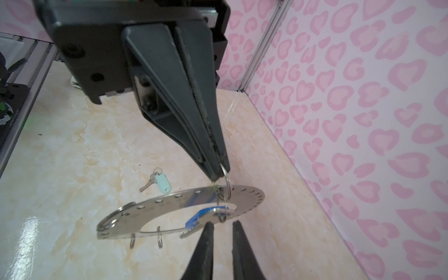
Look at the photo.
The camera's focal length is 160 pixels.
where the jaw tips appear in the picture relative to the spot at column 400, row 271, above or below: above
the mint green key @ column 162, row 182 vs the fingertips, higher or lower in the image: higher
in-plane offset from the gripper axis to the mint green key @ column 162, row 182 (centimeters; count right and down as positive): -13.7, 14.7
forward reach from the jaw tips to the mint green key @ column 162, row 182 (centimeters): 21.3
